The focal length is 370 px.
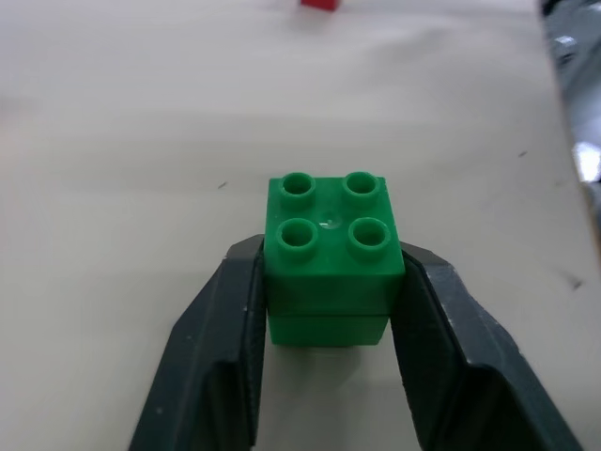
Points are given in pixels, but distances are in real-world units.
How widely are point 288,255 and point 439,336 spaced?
3.3 centimetres

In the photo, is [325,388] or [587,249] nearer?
[325,388]

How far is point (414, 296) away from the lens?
7.6 cm

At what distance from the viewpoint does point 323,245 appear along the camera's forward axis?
0.08m

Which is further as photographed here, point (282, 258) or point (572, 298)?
point (572, 298)

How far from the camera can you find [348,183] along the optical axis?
3.66 inches

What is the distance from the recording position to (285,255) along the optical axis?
8.0cm

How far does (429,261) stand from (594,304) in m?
0.08

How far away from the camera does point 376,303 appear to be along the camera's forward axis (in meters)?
0.09

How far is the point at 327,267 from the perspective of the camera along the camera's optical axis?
8.0cm

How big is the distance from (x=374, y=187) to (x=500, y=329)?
0.04 metres

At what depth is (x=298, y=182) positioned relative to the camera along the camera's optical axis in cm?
9.7

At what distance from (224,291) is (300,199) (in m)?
0.03

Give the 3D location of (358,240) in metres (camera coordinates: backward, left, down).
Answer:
(-0.087, -0.013, 0.003)

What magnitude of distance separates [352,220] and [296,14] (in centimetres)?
23.2

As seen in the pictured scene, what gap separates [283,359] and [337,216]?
0.128ft

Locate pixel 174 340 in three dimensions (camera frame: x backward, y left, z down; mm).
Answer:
(-61, 21, 19)

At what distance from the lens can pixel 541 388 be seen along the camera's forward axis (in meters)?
0.06

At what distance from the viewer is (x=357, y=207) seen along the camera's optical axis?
0.09 meters

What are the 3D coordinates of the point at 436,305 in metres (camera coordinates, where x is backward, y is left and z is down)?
(-0.067, -0.025, 0.014)
